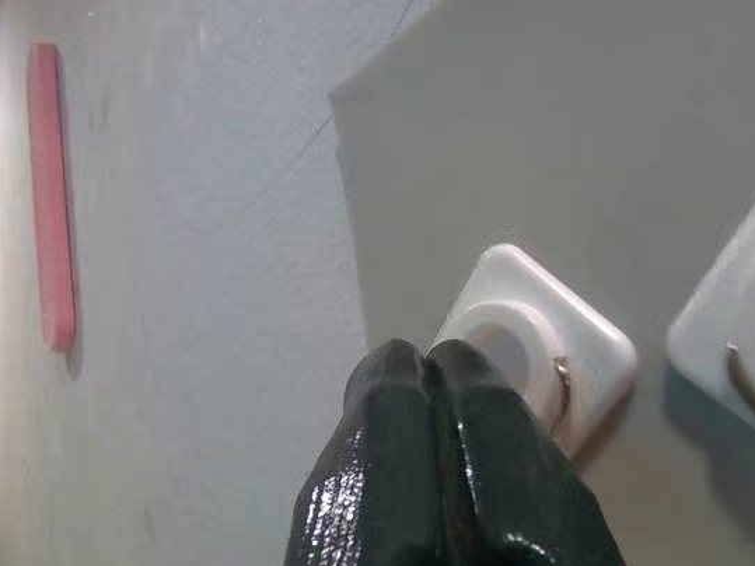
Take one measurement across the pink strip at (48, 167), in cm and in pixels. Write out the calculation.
Real size ~ 26.1 cm
Endpoints: (40, 44), (60, 352)
Apparent size = sqrt((60 - 40)**2 + (352 - 44)**2) = 309 px
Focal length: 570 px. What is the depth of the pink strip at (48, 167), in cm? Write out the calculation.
Depth = focal length * real size / apparent size = 570 * 26.1 / 309 = 48.1 cm
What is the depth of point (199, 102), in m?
0.254
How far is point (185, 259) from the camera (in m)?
0.270
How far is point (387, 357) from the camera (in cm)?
8.5
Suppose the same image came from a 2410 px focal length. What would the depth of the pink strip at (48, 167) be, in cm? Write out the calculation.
Depth = focal length * real size / apparent size = 2410 * 26.1 / 309 = 203.6 cm
